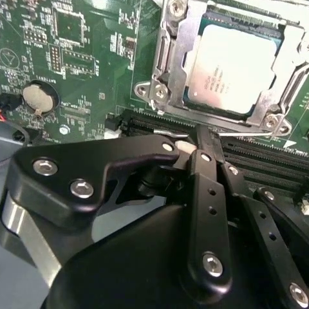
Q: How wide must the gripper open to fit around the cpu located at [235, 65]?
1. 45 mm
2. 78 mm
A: 1
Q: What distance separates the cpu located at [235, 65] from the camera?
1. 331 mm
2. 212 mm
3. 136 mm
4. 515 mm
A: 3
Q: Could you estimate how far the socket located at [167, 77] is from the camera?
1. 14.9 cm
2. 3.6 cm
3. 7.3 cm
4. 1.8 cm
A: 1
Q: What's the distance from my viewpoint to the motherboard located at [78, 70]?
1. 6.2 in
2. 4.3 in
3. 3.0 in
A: 1
